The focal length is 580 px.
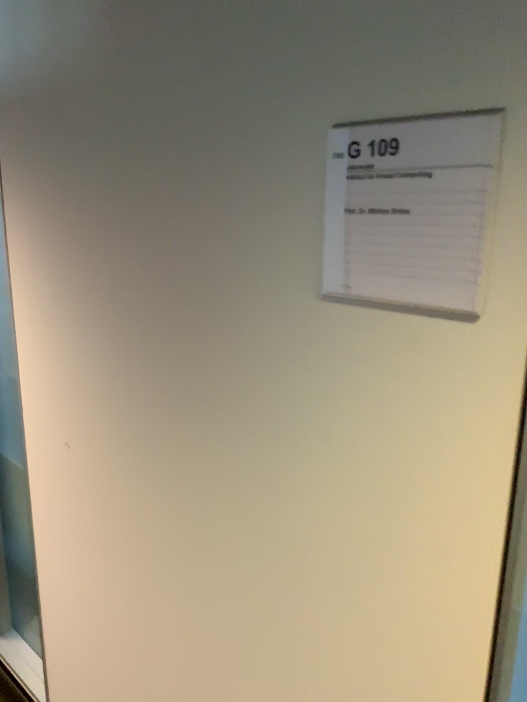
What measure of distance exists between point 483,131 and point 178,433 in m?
0.72

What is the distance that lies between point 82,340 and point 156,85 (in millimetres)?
565

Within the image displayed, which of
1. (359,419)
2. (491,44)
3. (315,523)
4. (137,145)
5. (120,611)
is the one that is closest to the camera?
(491,44)

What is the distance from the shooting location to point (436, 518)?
0.72m

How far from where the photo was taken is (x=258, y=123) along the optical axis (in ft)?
2.67

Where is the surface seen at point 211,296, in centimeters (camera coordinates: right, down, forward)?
(-8, -8, 95)

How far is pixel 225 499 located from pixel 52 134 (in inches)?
32.5

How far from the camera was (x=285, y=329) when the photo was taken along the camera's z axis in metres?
0.85

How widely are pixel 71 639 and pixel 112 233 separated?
113 centimetres

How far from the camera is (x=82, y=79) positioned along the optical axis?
1.10m

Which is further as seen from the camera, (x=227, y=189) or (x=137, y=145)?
(x=137, y=145)

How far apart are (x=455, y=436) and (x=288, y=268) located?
1.05 feet

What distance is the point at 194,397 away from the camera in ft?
3.35

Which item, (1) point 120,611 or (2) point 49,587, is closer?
(1) point 120,611

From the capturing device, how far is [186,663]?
1.18m

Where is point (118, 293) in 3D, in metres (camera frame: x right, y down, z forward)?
(-0.28, -0.10, 1.14)

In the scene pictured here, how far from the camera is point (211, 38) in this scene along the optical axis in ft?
2.80

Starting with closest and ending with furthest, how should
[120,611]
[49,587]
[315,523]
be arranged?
[315,523], [120,611], [49,587]

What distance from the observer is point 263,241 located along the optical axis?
2.79 feet

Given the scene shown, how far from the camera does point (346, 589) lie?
0.85 m

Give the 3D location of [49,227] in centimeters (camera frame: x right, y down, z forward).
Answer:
(-47, -26, 129)

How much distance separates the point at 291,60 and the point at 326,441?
52 cm
